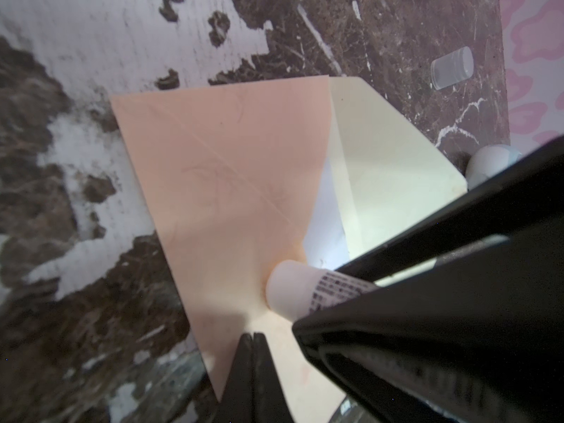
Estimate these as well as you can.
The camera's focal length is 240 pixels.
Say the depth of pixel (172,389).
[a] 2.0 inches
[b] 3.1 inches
b
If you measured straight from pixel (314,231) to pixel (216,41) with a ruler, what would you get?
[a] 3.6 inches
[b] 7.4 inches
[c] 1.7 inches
a
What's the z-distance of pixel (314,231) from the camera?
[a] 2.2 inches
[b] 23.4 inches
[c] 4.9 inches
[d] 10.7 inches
c
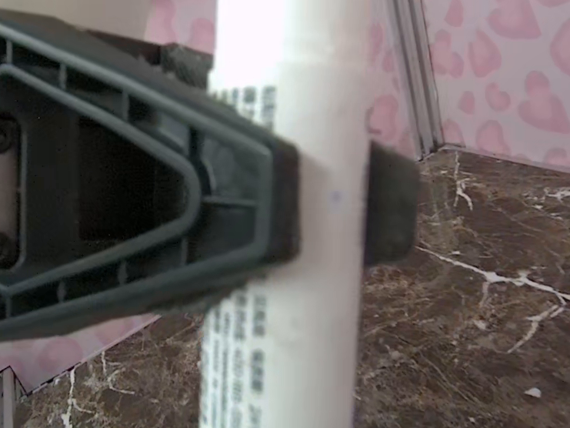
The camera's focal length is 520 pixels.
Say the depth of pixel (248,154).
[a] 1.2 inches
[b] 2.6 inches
b
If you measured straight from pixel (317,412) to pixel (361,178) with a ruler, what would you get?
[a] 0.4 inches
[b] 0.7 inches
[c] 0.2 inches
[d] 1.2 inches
d
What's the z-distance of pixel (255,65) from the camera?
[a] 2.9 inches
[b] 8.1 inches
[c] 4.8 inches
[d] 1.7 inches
a
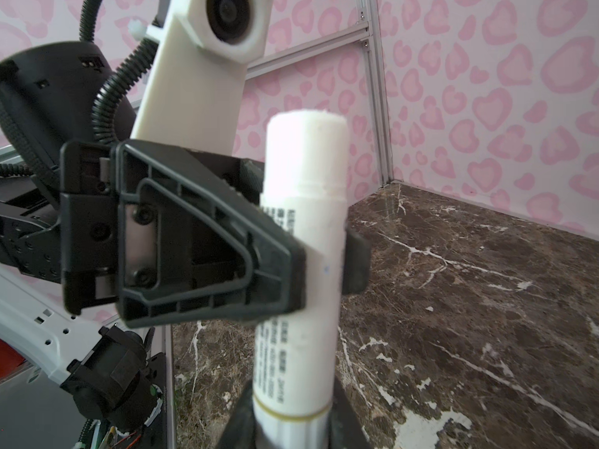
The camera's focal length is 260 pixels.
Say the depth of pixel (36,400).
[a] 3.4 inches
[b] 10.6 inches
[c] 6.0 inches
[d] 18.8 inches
d
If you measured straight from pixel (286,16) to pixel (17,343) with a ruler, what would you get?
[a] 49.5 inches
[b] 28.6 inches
b
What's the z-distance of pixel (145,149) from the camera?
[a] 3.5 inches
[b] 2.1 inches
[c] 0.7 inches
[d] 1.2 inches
a
